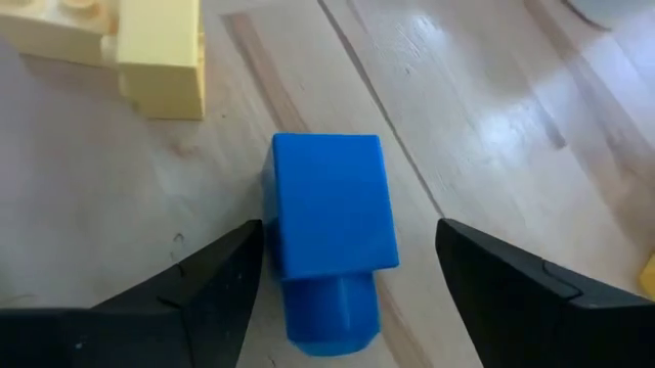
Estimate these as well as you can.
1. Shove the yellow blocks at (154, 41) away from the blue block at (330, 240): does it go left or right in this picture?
left
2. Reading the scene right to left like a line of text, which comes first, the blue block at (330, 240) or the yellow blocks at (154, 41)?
the blue block
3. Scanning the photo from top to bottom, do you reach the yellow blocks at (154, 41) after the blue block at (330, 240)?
no
